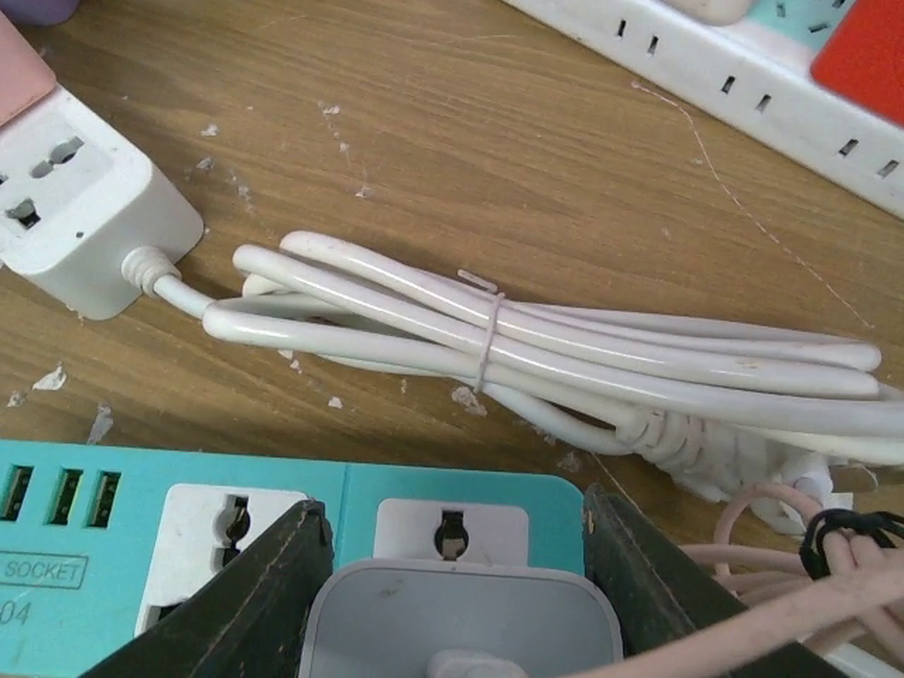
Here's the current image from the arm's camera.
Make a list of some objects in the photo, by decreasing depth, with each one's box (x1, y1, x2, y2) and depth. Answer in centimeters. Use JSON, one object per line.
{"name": "white power strip", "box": [504, 0, 904, 218], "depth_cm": 17.3}
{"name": "white power strip", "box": [0, 86, 203, 319], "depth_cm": 15.7}
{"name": "teal power strip", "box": [0, 441, 583, 678], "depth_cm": 12.5}
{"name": "white coiled power cable", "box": [123, 232, 904, 506], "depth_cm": 12.1}

